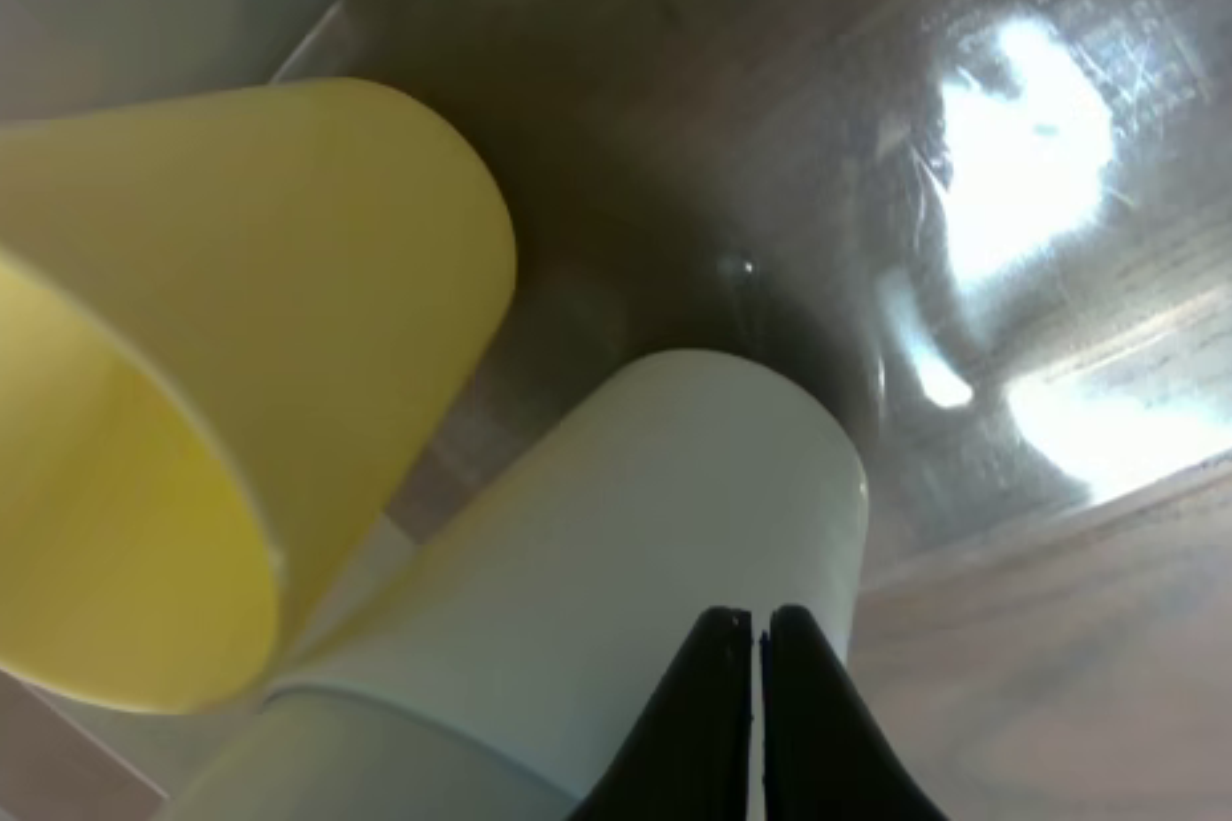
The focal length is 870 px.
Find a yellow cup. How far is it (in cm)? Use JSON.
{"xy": [195, 277], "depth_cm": 8.9}
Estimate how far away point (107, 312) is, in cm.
7.9
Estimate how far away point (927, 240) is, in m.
0.149
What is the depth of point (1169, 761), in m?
0.198
